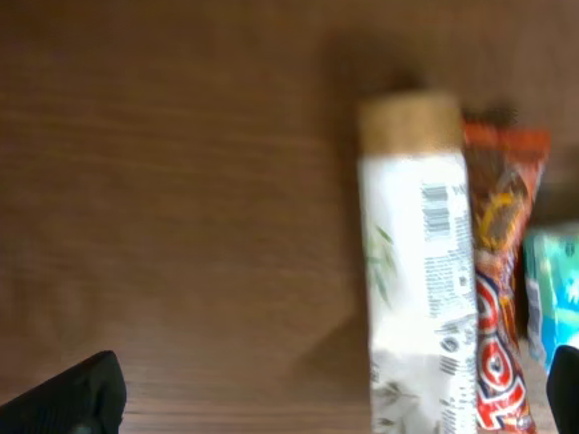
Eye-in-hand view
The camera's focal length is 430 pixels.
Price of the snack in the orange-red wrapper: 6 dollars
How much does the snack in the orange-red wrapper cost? It costs 6 dollars.
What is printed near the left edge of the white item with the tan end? Green leaves
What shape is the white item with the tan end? Long and narrow
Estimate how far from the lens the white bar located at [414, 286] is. Roughly 19.2 cm.
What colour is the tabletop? The tabletop is brown.
